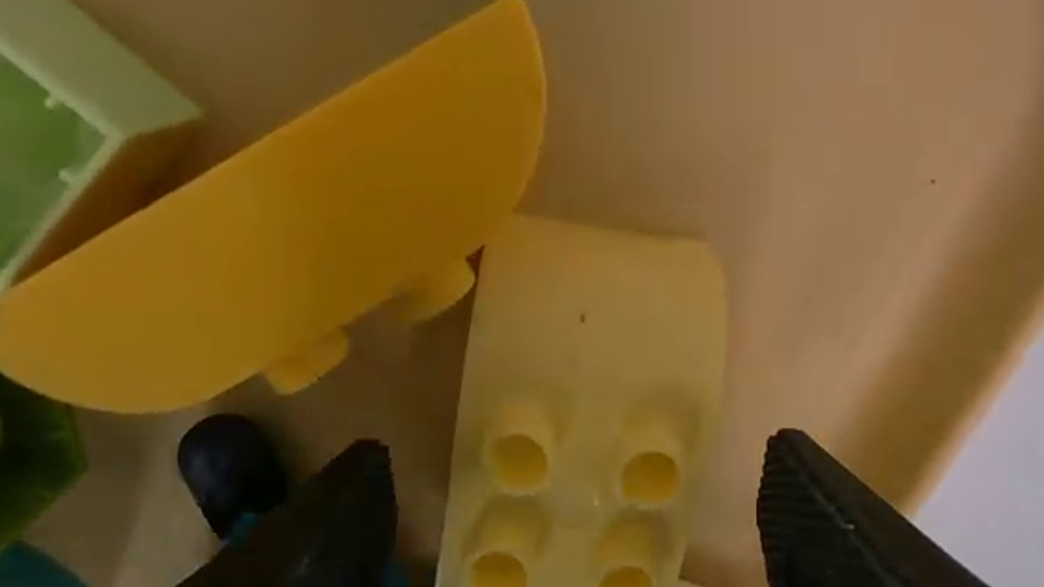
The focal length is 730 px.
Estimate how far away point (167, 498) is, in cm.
11.4
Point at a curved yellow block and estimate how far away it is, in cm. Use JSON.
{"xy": [320, 204], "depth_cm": 7.2}
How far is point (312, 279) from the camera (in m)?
0.074
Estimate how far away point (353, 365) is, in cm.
11.0
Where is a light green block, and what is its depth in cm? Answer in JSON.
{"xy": [122, 81], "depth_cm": 8.6}
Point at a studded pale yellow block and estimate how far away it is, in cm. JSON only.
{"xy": [596, 318], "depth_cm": 9.4}
